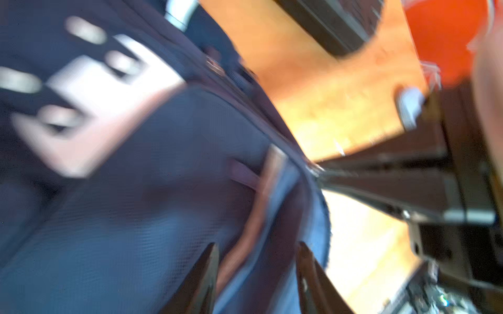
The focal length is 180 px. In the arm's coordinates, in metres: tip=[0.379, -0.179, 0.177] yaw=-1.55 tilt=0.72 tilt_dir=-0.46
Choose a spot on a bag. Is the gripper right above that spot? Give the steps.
Bag: at (140, 129)
Spot straight below the gripper: (210, 210)
Gap right in the picture ~ -0.070 m
Gap up in the picture ~ 0.075 m
Picture right, in the arm's axes = (cos(yaw), sin(yaw)) = (cos(-1.55), sin(-1.55)) = (0.021, -1.000)
Picture up, in the arm's axes = (-sin(yaw), cos(yaw)) = (1.000, 0.021)
Move = gap right * picture right + gap up * picture up = -0.070 * (0.021, -1.000) + 0.075 * (1.000, 0.021) = (0.074, 0.072) m
New position = tip + move = (0.379, -0.179) + (0.074, 0.072) = (0.453, -0.107) m
Distance to move = sqrt(0.074**2 + 0.072**2) = 0.103 m
Lined up (within 0.02 m)? 0.103 >= 0.02, so no
